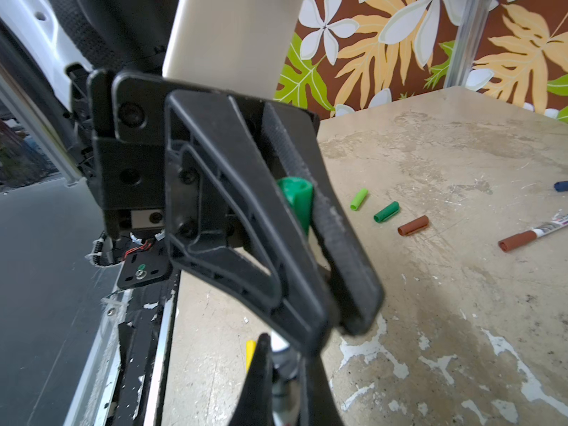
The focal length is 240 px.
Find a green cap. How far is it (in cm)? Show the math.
Position in the image: (392, 209)
Opposite edges: (375, 220), (399, 204)
Size in pixels = √((399 − 375)² + (220 − 204)²) = 29 px
Actual size ≈ 4.3 cm
Distance = focal length × actual size ÷ size in pixels = 240 × 4.3 ÷ 29 = 35.6 cm
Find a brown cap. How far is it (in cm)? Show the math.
Position in the image: (420, 222)
Opposite edges: (399, 233), (428, 219)
Size in pixels = √((428 − 399)² + (233 − 219)²) = 32 px
Actual size ≈ 4.3 cm
Distance = focal length × actual size ÷ size in pixels = 240 × 4.3 ÷ 32 = 32.2 cm
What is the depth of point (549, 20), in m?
0.459
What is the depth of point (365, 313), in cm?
5.8
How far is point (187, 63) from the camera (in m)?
0.092
